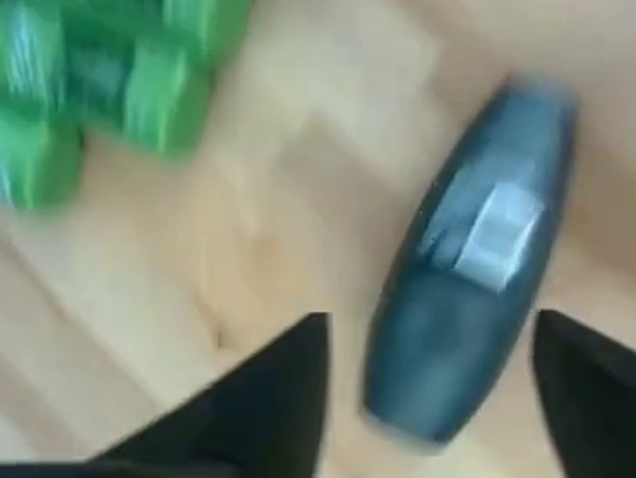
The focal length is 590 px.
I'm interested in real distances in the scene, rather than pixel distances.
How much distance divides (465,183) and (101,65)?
126mm

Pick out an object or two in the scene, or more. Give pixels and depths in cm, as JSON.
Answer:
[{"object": "grey bottle", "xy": [467, 266], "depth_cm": 15.9}]

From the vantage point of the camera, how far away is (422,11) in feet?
0.616

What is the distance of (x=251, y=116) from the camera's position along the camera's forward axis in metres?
0.214

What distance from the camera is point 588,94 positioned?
0.571 feet

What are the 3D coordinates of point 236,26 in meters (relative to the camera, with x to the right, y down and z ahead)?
(-0.026, -0.071, 0.201)

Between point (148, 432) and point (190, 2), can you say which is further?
point (190, 2)

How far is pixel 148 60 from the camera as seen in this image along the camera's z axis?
199 mm

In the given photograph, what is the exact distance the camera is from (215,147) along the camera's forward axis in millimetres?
221

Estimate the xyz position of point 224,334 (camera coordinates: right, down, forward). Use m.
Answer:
(-0.036, 0.037, 0.234)

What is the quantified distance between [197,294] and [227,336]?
0.020m

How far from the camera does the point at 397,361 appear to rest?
16.8 cm

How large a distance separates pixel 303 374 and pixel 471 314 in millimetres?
89

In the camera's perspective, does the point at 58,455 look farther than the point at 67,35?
Yes

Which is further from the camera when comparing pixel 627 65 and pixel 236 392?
pixel 627 65

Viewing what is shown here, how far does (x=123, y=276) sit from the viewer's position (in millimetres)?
245

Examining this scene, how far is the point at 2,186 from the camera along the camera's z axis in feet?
0.735

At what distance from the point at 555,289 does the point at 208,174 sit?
13.1cm
